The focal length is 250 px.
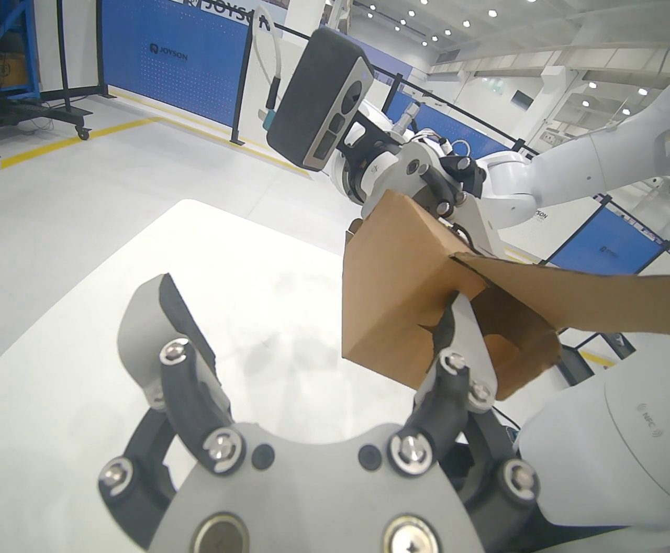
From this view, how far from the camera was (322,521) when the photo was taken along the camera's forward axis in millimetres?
48

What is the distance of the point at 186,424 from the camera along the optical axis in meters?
0.06

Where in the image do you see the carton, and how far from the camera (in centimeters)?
(397,294), 11.8 centimeters

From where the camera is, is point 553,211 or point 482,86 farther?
point 482,86

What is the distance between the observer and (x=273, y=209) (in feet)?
6.54

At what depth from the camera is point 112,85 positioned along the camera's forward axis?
8.271ft

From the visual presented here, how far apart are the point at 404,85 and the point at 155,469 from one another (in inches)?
122.55

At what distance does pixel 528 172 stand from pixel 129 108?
142.72 inches

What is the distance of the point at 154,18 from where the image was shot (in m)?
2.10

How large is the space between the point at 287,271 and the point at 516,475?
0.52 m

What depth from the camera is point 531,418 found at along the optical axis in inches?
17.36

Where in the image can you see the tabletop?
[155,269]

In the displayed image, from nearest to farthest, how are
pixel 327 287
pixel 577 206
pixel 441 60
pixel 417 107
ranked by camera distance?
pixel 417 107, pixel 327 287, pixel 577 206, pixel 441 60

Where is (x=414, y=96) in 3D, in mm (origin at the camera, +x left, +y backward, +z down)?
(-939, -2398, -1831)

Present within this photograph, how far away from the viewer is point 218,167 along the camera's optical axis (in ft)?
7.18

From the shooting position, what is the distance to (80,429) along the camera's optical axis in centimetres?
24.2

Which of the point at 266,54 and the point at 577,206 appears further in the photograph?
the point at 577,206

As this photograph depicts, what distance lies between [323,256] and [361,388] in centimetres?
34.8

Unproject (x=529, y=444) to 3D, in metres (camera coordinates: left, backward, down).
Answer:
(-0.359, -0.400, 0.280)
